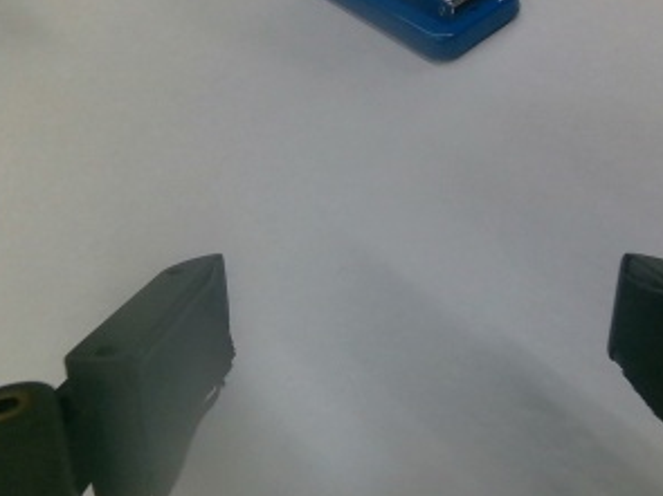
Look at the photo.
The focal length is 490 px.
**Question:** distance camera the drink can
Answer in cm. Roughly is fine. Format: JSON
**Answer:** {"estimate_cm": null}

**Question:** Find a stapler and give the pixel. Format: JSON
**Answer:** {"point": [428, 14]}

